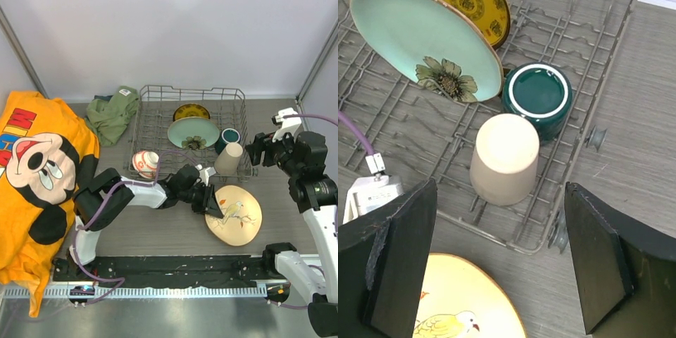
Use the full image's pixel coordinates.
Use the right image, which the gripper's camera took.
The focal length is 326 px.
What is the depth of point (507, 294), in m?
0.386
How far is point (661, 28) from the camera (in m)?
0.520
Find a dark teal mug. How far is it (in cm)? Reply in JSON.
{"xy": [537, 94], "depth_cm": 37.9}
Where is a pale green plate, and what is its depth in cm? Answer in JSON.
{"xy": [422, 39], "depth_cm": 40.1}
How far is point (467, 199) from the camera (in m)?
0.429
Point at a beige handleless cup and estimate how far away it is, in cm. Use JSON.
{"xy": [504, 157], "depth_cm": 30.5}
